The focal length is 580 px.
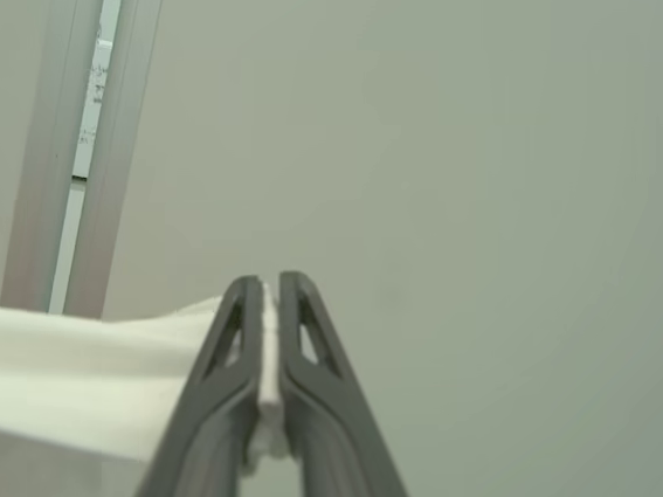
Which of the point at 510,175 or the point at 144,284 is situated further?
the point at 510,175

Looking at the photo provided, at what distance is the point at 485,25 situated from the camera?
0.502m

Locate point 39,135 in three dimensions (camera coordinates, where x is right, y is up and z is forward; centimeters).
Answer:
(-22.0, 8.6, 41.0)

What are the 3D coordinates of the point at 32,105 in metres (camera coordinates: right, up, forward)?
(-0.225, 0.108, 0.409)

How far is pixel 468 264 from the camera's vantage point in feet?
1.721

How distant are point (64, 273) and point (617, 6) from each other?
51.6cm

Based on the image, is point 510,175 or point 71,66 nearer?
point 71,66

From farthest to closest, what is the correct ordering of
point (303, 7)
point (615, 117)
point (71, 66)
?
point (615, 117) → point (303, 7) → point (71, 66)

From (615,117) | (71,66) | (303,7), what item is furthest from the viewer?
(615,117)

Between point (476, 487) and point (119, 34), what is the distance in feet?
1.646

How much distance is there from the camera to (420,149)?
501mm

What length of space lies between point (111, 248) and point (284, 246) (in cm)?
14.0

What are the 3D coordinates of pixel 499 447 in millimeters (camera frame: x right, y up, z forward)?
(154, -184, 561)

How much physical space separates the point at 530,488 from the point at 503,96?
1.196 ft

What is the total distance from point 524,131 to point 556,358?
208 millimetres

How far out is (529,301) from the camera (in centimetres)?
54.4

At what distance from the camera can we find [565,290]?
0.551 m

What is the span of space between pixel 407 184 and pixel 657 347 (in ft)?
0.961

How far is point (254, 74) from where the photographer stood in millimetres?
457

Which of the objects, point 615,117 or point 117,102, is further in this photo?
point 615,117

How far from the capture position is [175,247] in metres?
0.451

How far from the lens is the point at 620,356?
0.575 meters

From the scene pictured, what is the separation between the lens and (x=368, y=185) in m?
0.493
